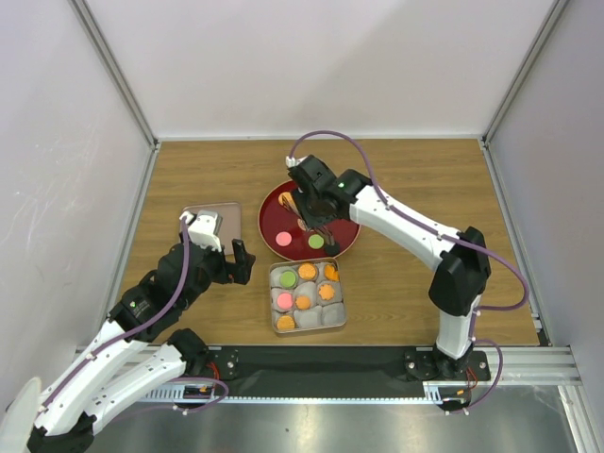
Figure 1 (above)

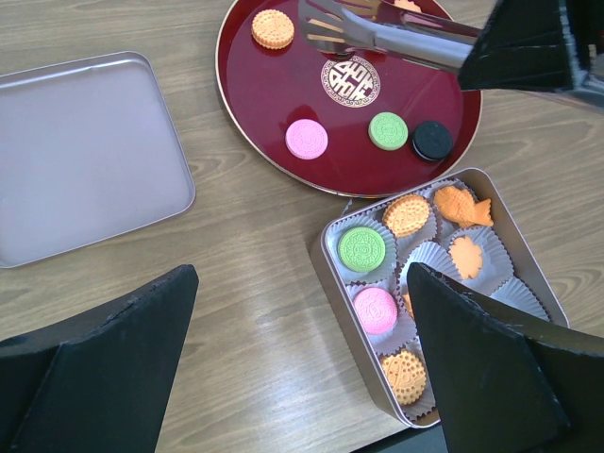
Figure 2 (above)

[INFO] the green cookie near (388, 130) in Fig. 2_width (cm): 4.5
